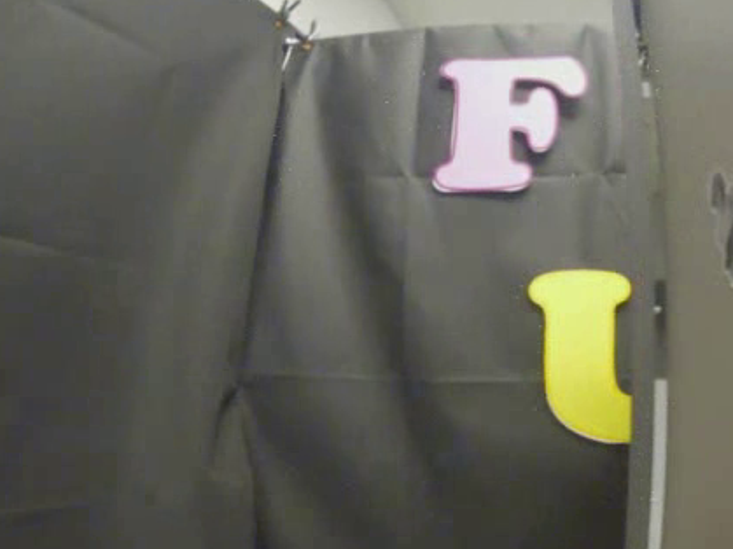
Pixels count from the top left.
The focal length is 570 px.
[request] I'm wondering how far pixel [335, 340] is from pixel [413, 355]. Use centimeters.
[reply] approximately 15.5 cm
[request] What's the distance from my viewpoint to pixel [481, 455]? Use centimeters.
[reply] approximately 92.6 cm
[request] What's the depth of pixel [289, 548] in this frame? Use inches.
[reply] approximately 38.1 in
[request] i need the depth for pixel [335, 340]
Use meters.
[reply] approximately 1.052 m
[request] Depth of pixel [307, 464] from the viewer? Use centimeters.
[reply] approximately 100.0 cm
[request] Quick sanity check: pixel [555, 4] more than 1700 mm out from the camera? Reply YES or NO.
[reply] YES
